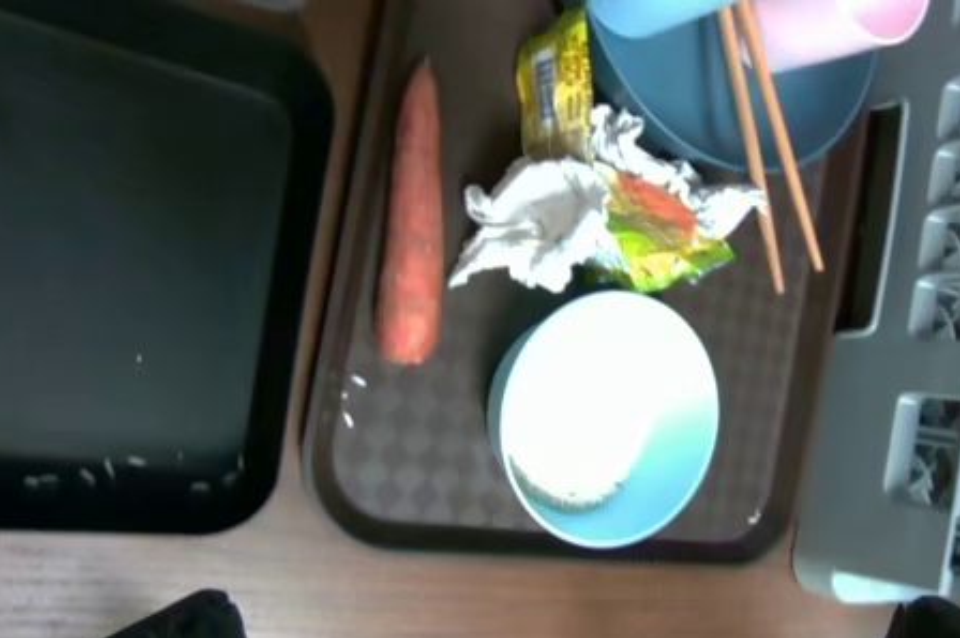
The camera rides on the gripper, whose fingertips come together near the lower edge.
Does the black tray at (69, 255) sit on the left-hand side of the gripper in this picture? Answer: yes
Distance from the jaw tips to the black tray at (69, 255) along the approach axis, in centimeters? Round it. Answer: 18
